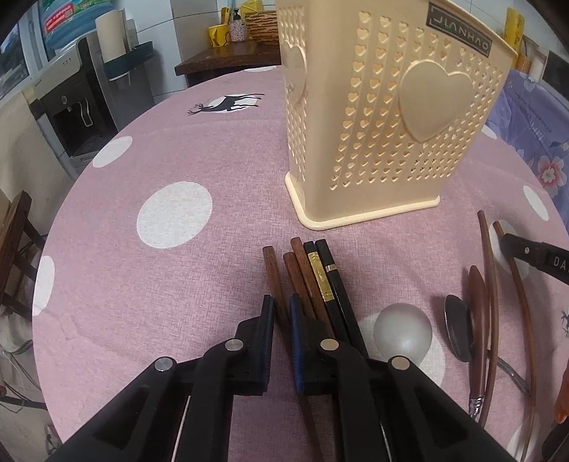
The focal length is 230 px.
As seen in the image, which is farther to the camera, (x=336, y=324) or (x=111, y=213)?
(x=111, y=213)

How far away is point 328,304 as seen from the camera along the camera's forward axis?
0.122 meters

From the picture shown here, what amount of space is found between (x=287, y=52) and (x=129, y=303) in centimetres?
18.0

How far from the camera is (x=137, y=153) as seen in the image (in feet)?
0.749

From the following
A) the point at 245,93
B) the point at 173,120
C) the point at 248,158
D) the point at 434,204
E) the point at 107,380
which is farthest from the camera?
the point at 245,93

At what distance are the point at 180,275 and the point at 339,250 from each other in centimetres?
10.7

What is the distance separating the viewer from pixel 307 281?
0.428 feet

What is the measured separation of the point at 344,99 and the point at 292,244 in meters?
0.093

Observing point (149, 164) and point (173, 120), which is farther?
point (173, 120)

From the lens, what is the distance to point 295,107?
0.360 ft

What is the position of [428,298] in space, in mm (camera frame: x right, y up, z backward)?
(95, -44, -125)

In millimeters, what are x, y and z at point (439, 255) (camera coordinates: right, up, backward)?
(117, -17, -143)

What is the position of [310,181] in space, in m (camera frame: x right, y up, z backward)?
(0.015, 0.028, -0.128)

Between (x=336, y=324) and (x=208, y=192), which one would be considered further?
(x=208, y=192)

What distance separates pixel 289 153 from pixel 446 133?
11.0 cm

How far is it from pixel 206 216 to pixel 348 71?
137 mm

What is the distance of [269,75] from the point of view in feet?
1.172

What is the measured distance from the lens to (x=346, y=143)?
4.00 inches

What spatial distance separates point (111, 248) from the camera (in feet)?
0.496

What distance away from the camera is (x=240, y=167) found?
0.198m

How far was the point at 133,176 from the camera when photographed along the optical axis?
20.3 cm

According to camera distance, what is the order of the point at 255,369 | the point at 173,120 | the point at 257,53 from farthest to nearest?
the point at 257,53, the point at 173,120, the point at 255,369

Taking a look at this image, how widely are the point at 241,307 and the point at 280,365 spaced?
0.041 meters
